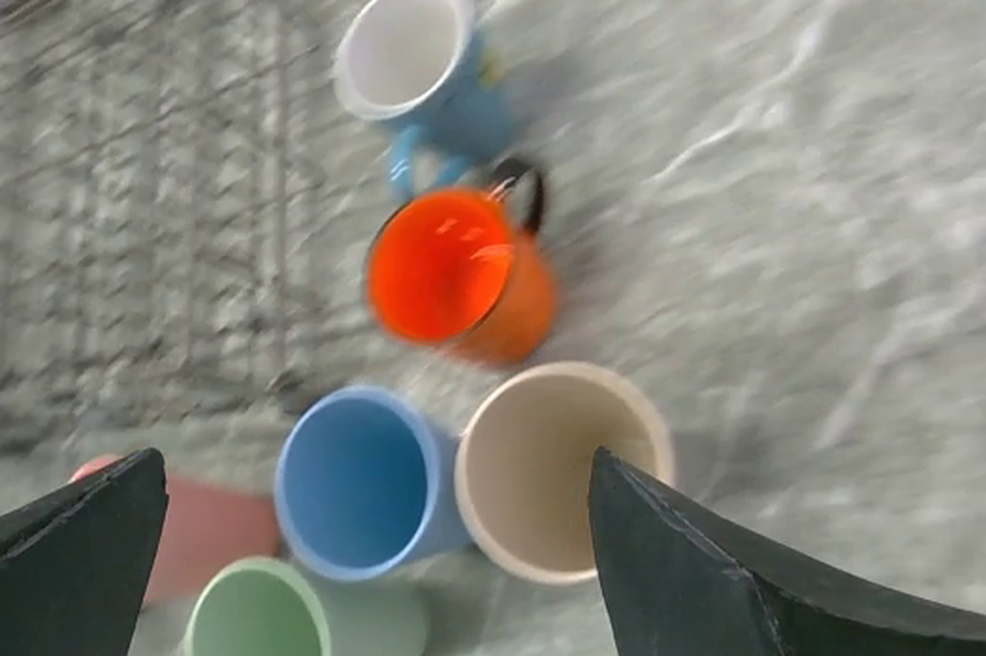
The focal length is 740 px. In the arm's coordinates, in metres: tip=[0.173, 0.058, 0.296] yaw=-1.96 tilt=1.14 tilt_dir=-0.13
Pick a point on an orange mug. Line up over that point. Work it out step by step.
Orange mug: at (461, 281)
Where the gripper would land: (660, 507)
Gap right in the image ≈ -0.111 m
Gap up in the image ≈ 0.144 m
Image right, in the arm's axes = (cos(yaw), sin(yaw)) = (cos(-1.96), sin(-1.96)) = (-0.379, -0.925)
Image up, in the arm's axes = (-sin(yaw), cos(yaw)) = (0.925, -0.379)
Move = gap right × image right + gap up × image up = -0.111 × (-0.379, -0.925) + 0.144 × (0.925, -0.379) = (0.175, 0.048) m
New position = tip + move = (0.173, 0.058) + (0.175, 0.048) = (0.348, 0.106) m
Distance to move = √(0.175² + 0.048²) = 0.181 m
Lined up already (within 0.02 m)? 0.181 ≥ 0.02, so no
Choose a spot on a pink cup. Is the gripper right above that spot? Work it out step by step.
Pink cup: at (215, 525)
Where the gripper would land: (660, 507)
Gap right in the image ≈ -0.248 m
Gap up in the image ≈ -0.009 m
Image right, in the arm's axes = (cos(yaw), sin(yaw)) = (cos(-1.96), sin(-1.96)) = (-0.379, -0.925)
Image up, in the arm's axes = (-sin(yaw), cos(yaw)) = (0.925, -0.379)
Move = gap right × image right + gap up × image up = -0.248 × (-0.379, -0.925) + (-0.009) × (0.925, -0.379) = (0.086, 0.233) m
New position = tip + move = (0.173, 0.058) + (0.086, 0.233) = (0.259, 0.291) m
Distance to move = √(0.086² + 0.233²) = 0.248 m
Lined up (within 0.02 m)? 0.248 ≥ 0.02, so no
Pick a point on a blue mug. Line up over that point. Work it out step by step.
Blue mug: at (414, 72)
Where the gripper would land: (660, 507)
Gap right in the image ≈ -0.112 m
Gap up in the image ≈ 0.259 m
Image right, in the arm's axes = (cos(yaw), sin(yaw)) = (cos(-1.96), sin(-1.96)) = (-0.379, -0.925)
Image up, in the arm's axes = (-sin(yaw), cos(yaw)) = (0.925, -0.379)
Move = gap right × image right + gap up × image up = -0.112 × (-0.379, -0.925) + 0.259 × (0.925, -0.379) = (0.282, 0.005) m
New position = tip + move = (0.173, 0.058) + (0.282, 0.005) = (0.455, 0.063) m
Distance to move = √(0.282² + 0.005²) = 0.282 m
Lined up already (within 0.02 m)? 0.282 ≥ 0.02, so no
